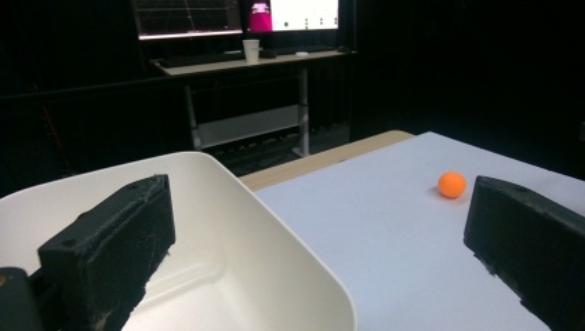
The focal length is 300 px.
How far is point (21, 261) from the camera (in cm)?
25.5
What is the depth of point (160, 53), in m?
1.615
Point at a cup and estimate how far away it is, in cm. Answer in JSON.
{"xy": [250, 50], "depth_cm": 144.6}
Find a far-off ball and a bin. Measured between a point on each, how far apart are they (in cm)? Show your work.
Far-off ball: pixel (453, 184), depth ≈ 46.8 cm
Bin: pixel (276, 226), depth ≈ 21.1 cm
Difference in the image plane ≈ 26.4 cm
Depth difference = 46.8 − 21.1 = 25.7 cm
Straight-line distance = √(difference in the image plane² + depth difference²) = √(26.4² + 25.7²) = 36.8 cm
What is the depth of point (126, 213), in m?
0.067
